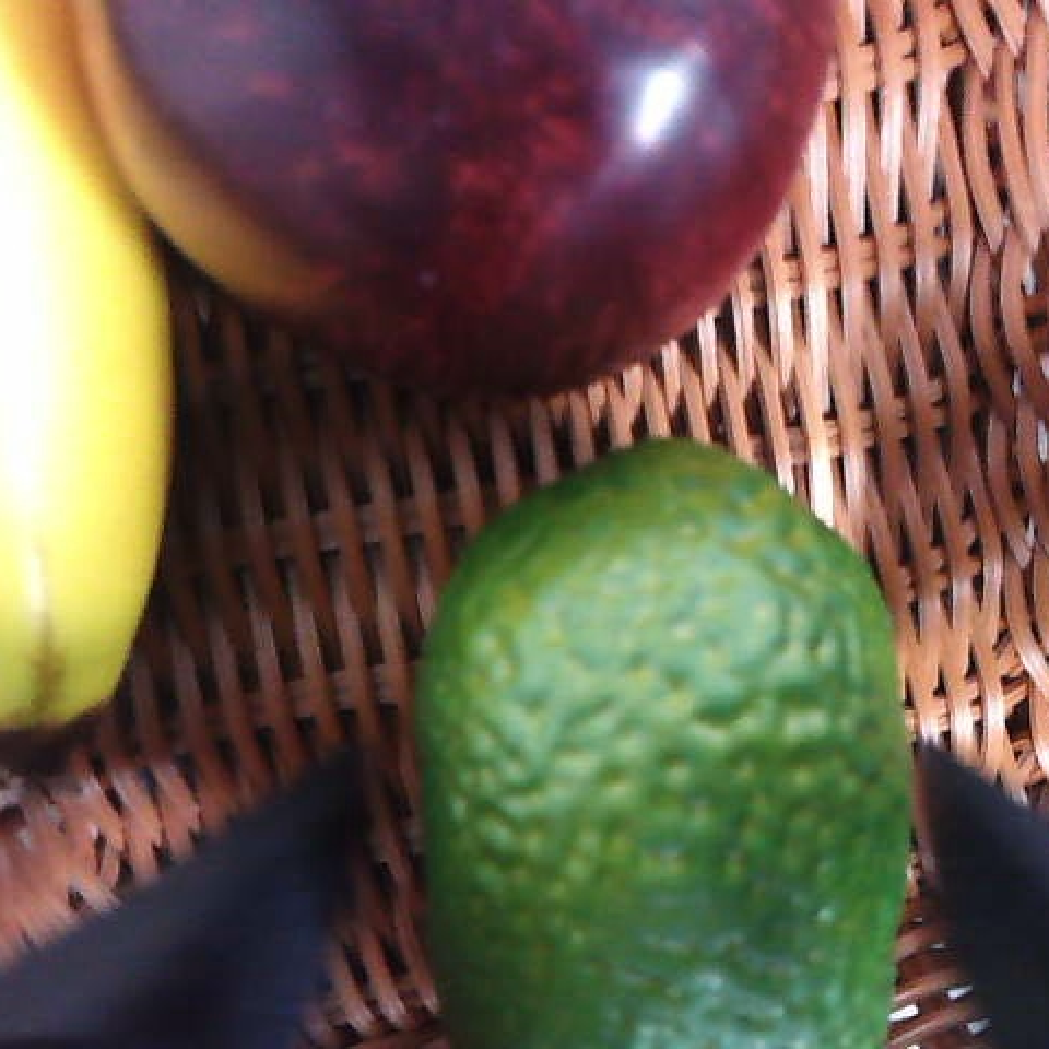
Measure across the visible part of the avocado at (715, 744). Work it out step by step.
Actual size ≈ 4.8 cm
Opposite edges: (418, 744), (910, 744)
Size in pixels = 910 - 418 = 492 px
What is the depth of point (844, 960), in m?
0.094
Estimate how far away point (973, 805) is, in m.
0.102
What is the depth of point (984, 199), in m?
0.133
